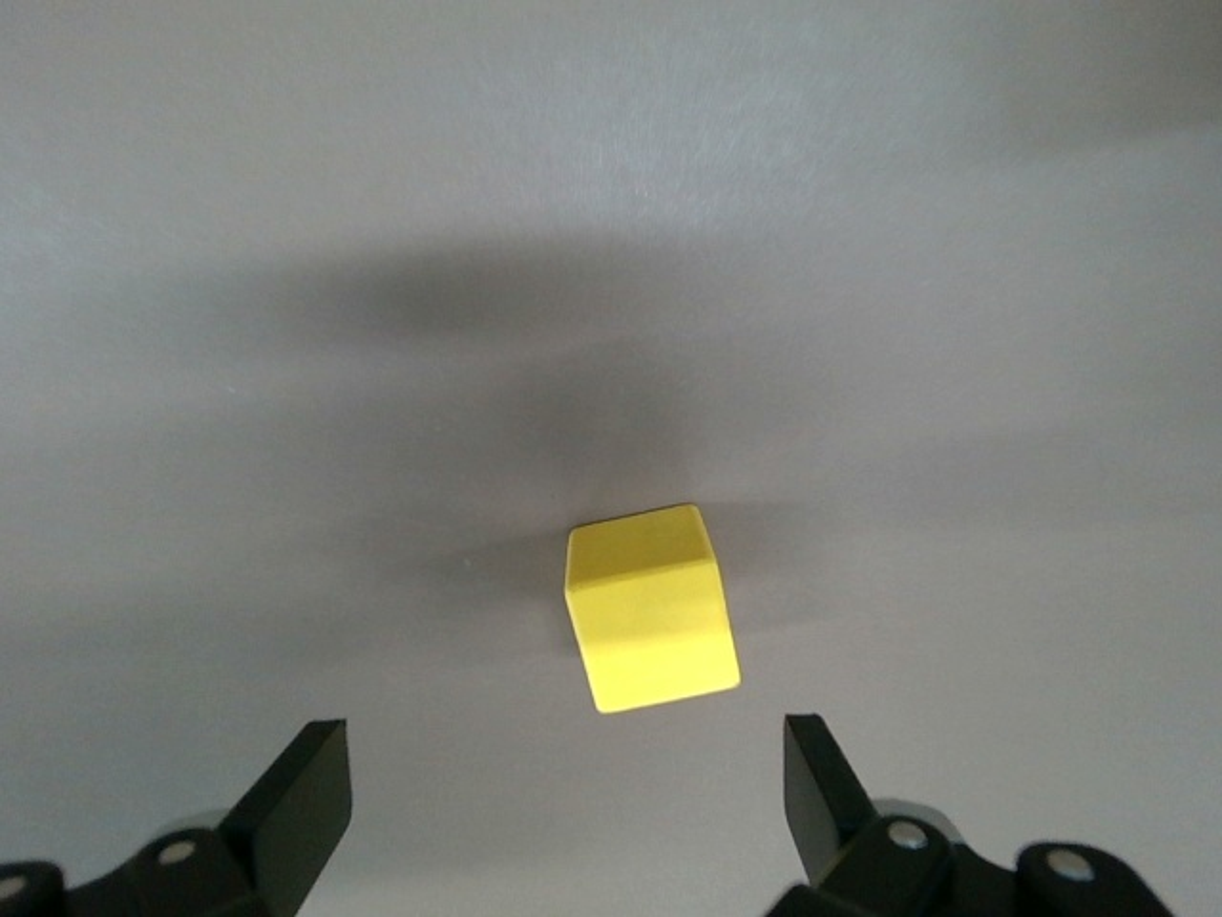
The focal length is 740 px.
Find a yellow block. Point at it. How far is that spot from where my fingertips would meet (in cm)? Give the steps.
Where the fingertips would meet: pixel (566, 730), depth ~ 16.4 cm
Yellow block: pixel (642, 581), depth ~ 23.1 cm
Forward = object depth - fingertip depth = 23.1 - 16.4 = 6.7 cm
Right of the fingertips ~ 1.9 cm
Down from the fingertips ~ -2.2 cm
Straight-line distance = sqrt(forward**2 + right**2 + down**2) = sqrt(6.7**2 + 1.9**2 + (-2.2)**2) = 7.3 cm
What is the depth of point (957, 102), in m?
0.236
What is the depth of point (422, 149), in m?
0.238
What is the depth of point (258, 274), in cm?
24.8
